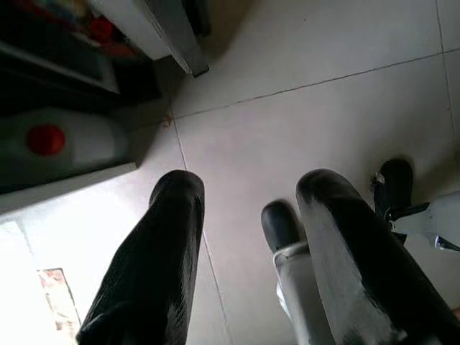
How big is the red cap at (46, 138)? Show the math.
Actual size ~ 4.8 cm
Edges: (46, 124), (46, 156)
Apparent size = 156 - 124 = 32 px
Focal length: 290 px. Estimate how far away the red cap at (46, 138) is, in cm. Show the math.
Depth = focal length * actual size / apparent size = 290 * 4.8 / 32 = 43.5 cm
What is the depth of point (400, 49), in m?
0.639
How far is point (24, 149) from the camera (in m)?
0.422
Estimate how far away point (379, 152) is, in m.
0.658
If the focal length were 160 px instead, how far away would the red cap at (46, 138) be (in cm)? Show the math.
Depth = focal length * actual size / apparent size = 160 * 4.8 / 32 = 24.0 cm
